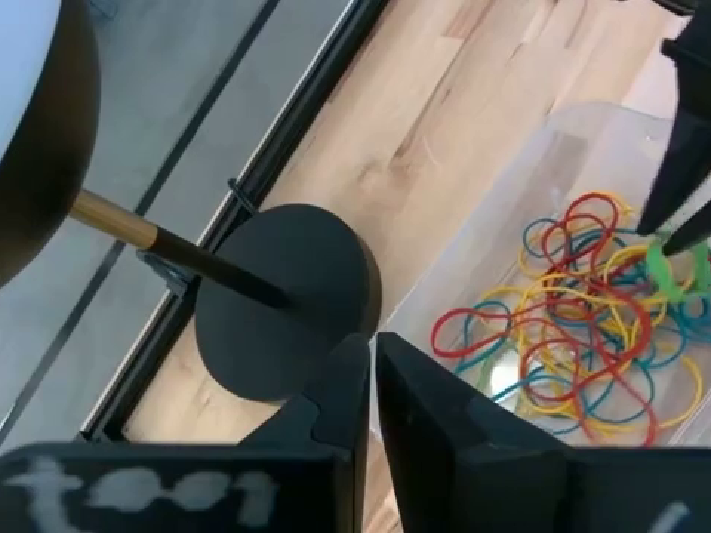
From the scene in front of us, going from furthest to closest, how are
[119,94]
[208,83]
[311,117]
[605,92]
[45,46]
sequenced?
[119,94] > [208,83] > [311,117] > [605,92] > [45,46]

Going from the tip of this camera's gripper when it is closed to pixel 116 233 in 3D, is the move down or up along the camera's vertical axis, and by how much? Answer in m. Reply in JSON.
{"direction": "up", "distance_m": 0.037}

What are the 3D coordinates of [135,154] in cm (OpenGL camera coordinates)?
(-93.0, 47.2, -197.5)

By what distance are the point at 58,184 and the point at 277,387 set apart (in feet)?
0.696

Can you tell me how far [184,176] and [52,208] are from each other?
1.840 meters

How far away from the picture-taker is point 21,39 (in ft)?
0.397

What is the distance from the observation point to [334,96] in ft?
1.421

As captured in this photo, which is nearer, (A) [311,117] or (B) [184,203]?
(A) [311,117]

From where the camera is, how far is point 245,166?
0.435m

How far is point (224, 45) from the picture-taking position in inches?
78.35

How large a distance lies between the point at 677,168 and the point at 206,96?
198.4 centimetres

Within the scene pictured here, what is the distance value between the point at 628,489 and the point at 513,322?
27.2 centimetres

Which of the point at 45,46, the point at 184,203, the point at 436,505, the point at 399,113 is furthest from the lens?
the point at 184,203

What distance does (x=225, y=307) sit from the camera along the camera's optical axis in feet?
1.201

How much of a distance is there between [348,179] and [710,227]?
25.2 cm

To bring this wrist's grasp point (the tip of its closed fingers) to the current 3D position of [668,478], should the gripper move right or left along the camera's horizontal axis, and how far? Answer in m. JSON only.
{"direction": "right", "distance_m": 0.019}

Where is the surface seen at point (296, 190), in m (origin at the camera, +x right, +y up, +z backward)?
(-0.051, 0.066, -0.413)

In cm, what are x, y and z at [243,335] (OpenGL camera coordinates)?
(-8.3, -5.1, -35.0)

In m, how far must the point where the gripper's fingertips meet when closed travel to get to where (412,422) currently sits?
0.035

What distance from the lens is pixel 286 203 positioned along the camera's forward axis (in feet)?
1.352

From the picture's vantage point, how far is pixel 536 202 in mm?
321

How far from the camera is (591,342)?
273 mm

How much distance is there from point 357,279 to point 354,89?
0.625 feet

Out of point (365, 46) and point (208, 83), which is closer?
point (365, 46)

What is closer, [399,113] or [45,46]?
[45,46]

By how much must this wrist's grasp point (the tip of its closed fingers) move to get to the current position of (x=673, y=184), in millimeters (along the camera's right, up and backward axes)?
(126, 54, -93)

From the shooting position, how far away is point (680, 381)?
0.256m
